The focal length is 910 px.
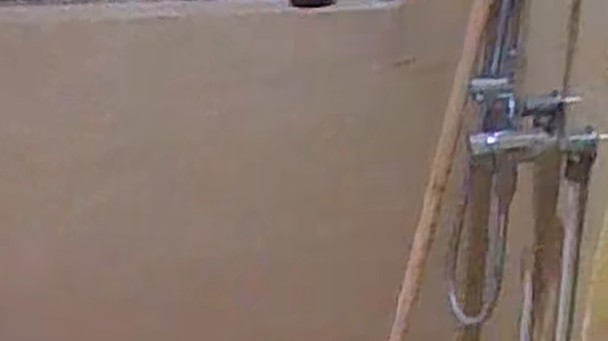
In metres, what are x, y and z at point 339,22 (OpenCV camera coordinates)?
(0.067, -0.281, 1.738)

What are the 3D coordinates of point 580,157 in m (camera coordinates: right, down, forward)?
(0.369, -0.016, 1.216)

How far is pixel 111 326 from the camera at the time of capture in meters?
2.037

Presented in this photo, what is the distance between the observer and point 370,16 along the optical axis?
173.1 cm

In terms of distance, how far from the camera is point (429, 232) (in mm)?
1660

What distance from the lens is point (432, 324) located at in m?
1.785

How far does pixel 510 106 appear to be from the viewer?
1.264 meters

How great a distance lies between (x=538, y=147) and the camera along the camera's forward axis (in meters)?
1.239

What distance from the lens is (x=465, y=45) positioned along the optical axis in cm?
183.2

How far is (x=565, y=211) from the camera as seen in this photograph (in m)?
1.311

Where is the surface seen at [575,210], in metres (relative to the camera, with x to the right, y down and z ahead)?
(0.389, 0.058, 1.301)

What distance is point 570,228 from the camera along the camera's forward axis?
4.372 ft
